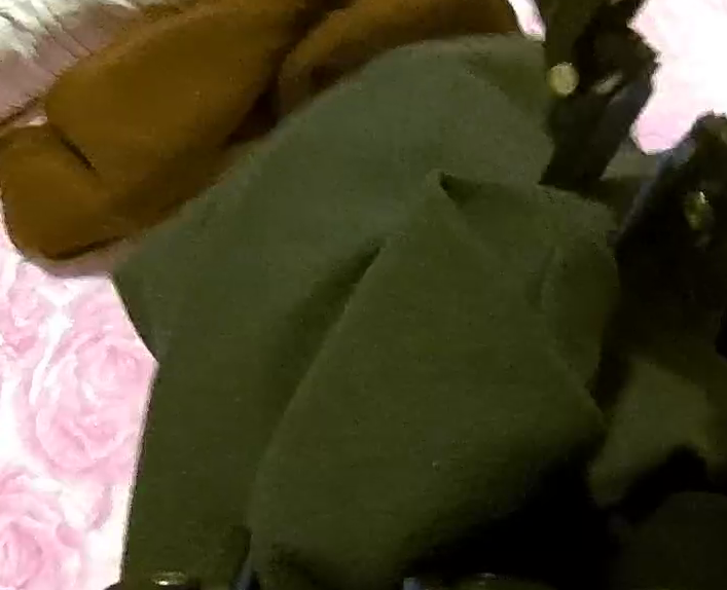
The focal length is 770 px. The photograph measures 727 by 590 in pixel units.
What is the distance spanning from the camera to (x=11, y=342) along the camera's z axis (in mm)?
467

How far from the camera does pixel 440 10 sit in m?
0.43

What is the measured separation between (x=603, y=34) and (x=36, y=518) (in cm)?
37.6

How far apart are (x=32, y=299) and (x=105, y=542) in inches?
7.58

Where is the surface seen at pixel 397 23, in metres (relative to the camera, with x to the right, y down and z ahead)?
(0.020, -0.159, 0.429)

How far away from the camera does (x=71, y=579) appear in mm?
356

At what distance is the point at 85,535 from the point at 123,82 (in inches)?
10.63

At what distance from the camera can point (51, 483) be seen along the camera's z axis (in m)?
0.40

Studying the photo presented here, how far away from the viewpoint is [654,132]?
1.187 ft

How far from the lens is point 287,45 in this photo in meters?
0.44

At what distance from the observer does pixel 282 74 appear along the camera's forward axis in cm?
44.2

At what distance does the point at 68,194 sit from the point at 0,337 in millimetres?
108

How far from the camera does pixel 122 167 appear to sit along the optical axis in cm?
43.9

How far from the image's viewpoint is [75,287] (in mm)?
467

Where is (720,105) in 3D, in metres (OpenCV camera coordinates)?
(0.182, -0.101, 0.356)

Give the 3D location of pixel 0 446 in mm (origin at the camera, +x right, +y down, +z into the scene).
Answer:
(-222, 89, 426)
